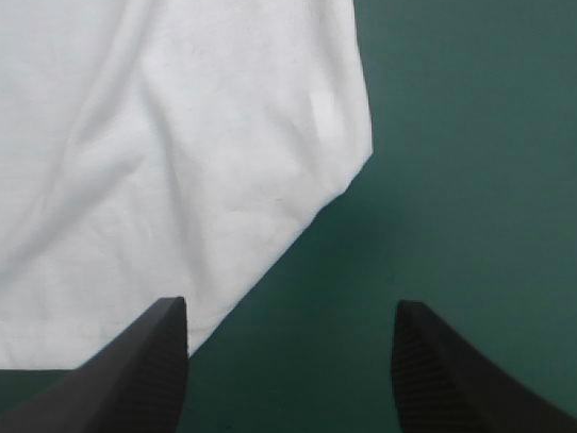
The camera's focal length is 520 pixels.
Need depth of the surface at (452, 319) from the camera. Answer in cm. Format: JSON
=> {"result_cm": 23.9}
depth from camera for the surface at (266, 326)
Answer in cm. Format: JSON
=> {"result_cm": 24.3}
distance the surface at (197, 354) and the surface at (172, 66)
Answer in cm. Format: JSON
=> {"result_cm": 13.2}
Let me check the distance from the small paler rectangle at (323, 115) to the surface at (250, 204). Answer in cm. Format: JSON
=> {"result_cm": 5.1}
Check: the small paler rectangle at (323, 115) nearer than 16cm to camera? Format: JSON
=> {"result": false}
Which is farther from the spot the photo was taken from, the surface at (418, 430) or the surface at (197, 354)? Format: JSON
=> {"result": "surface at (197, 354)"}
Say the depth of the surface at (250, 204). Answer in cm. Format: JSON
=> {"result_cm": 23.6}
If I'm looking through this camera, how far away is the surface at (172, 66)? Answer in cm. Format: JSON
=> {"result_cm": 23.0}
